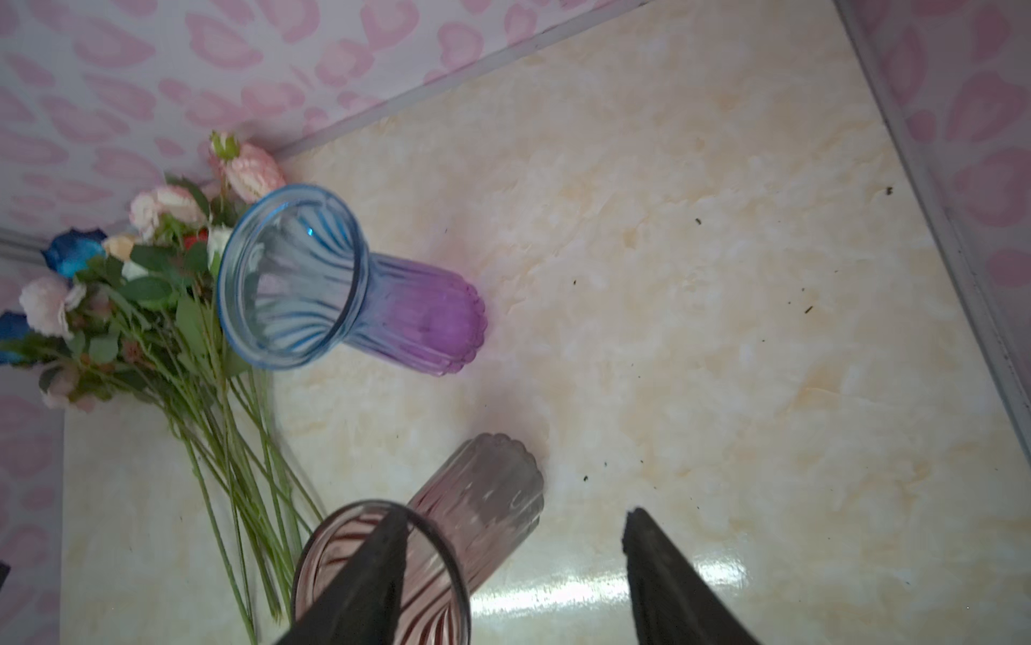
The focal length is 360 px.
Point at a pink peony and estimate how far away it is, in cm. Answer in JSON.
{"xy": [252, 171], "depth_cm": 44.7}
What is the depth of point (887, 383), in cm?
30.7
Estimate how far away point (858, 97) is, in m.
0.34
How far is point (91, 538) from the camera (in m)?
0.51
